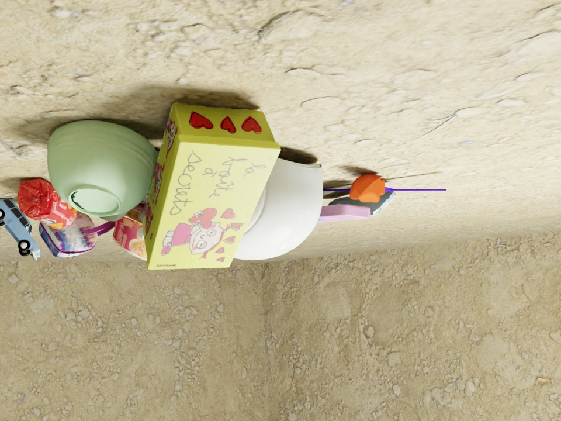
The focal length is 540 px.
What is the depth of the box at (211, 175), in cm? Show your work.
Endpoints: (230, 108), (189, 269)
Real span ≈ 20.7 cm
Apparent span = √((230 - 189)² + (269 - 108)²) = 166 px
Distance = focal length · real span / apparent span = 540 · 20.7 / 166 = 67.3 cm
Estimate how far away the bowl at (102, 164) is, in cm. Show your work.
Endpoints: (47, 168), (154, 168)
Real span ≈ 14.0 cm
Apparent span = 154 - 47 = 107 px
Distance = focal length · real span / apparent span = 540 · 14.0 / 107 = 70.7 cm
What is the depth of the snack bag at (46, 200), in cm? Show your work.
Endpoints: (18, 189), (75, 218)
Real span ≈ 12.2 cm
Apparent span = √((75 - 18)² + (218 - 189)²) = 64 px
Distance = focal length · real span / apparent span = 540 · 12.2 / 64 = 102.9 cm
